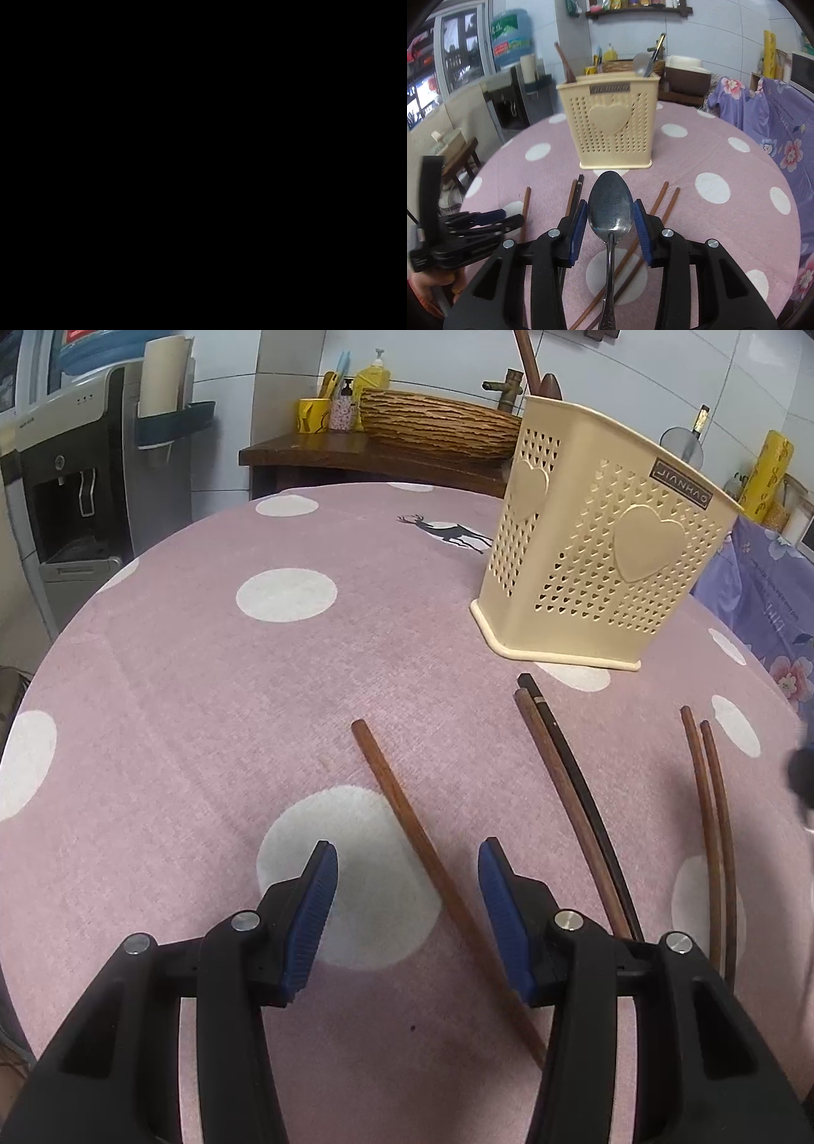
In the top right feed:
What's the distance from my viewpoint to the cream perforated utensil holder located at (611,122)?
8.7in.
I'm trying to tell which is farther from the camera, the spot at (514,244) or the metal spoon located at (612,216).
The metal spoon located at (612,216).
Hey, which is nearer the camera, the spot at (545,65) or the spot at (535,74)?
The spot at (535,74).
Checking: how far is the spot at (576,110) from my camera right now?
8.4in.
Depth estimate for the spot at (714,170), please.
9.8in.
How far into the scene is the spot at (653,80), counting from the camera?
6.8in.
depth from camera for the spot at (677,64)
21.3in.
